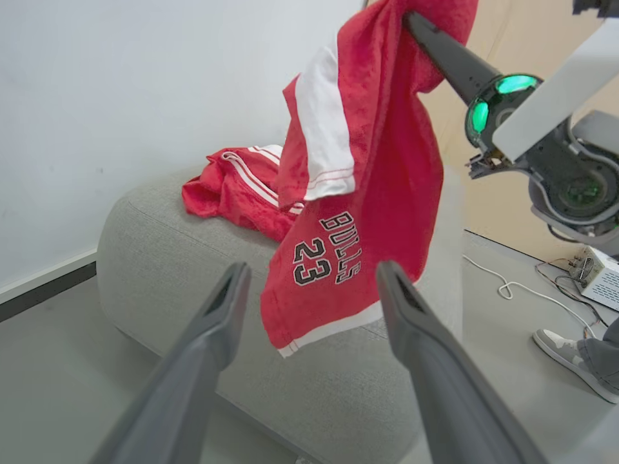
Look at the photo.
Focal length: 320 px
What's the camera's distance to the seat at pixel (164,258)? 0.424 meters
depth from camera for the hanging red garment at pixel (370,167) 0.222 meters
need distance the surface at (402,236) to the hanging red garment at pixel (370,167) 0.067 meters
